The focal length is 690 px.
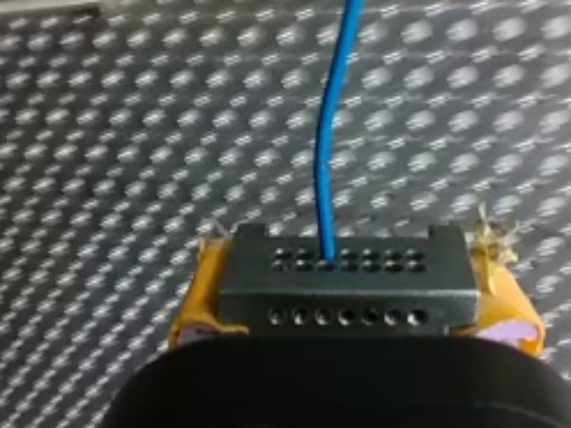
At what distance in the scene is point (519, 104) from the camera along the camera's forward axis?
302 millimetres

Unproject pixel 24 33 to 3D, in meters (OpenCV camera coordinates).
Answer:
(-0.136, -0.094, 0.383)

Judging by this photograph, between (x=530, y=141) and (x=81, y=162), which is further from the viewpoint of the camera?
(x=81, y=162)

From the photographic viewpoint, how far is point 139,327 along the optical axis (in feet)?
1.396

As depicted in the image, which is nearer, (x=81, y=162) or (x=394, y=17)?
(x=394, y=17)

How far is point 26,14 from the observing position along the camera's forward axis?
0.377 m

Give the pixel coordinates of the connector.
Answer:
(344, 274)

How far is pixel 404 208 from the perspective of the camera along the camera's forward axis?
338 mm

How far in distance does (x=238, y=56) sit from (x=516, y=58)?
132 mm

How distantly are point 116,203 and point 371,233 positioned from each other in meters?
0.148

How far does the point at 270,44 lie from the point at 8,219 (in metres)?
0.206

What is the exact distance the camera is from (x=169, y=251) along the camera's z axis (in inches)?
15.66

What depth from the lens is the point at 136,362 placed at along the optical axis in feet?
1.432

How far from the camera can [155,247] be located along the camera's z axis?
15.76 inches

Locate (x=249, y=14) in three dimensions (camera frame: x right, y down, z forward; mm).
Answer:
(-16, -94, 333)

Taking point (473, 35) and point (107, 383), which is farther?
point (107, 383)

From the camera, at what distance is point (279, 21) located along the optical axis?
0.329 meters

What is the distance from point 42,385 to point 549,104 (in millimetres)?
366
